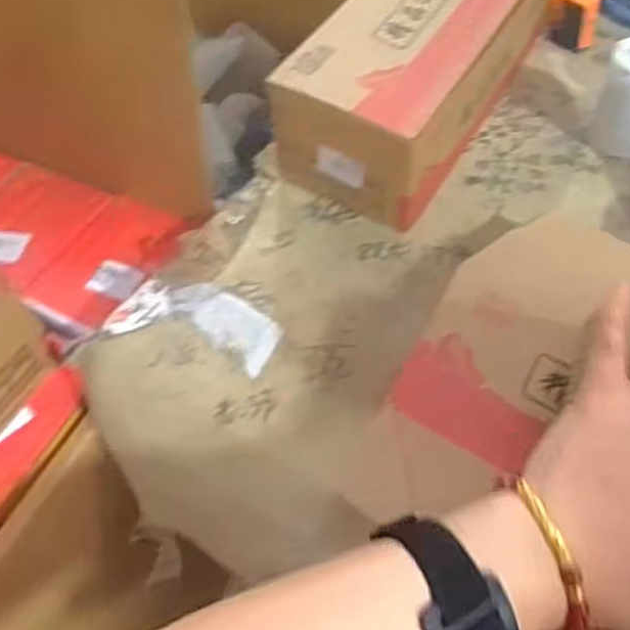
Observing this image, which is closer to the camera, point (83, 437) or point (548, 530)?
point (548, 530)

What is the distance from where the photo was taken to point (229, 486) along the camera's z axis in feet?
1.684

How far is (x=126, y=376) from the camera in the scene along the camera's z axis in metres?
0.540

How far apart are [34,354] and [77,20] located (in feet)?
0.875

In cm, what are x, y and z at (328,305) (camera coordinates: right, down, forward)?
(1.3, -1.0, 56.6)

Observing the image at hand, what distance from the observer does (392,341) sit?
546 millimetres

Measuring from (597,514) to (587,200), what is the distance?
34.8 cm

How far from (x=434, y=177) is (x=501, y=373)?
0.208 metres

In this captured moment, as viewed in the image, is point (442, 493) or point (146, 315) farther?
point (146, 315)

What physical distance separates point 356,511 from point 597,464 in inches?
7.62

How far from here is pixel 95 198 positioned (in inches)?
28.00

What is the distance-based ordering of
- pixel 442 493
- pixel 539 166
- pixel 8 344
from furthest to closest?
1. pixel 539 166
2. pixel 8 344
3. pixel 442 493

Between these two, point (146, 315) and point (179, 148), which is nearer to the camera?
point (146, 315)

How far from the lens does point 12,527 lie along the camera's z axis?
558 millimetres

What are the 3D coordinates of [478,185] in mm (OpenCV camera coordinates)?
(147, -116, 628)

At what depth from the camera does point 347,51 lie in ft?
1.819

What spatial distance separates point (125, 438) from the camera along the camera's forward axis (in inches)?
21.29

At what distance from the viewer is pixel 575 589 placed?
11.86 inches

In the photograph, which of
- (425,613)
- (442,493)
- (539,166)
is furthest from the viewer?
(539,166)

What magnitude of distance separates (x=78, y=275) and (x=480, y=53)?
392mm

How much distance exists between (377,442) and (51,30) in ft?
1.387

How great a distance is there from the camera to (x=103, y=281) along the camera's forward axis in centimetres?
64.7

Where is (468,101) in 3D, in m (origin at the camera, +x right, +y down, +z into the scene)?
(0.129, -0.178, 0.575)
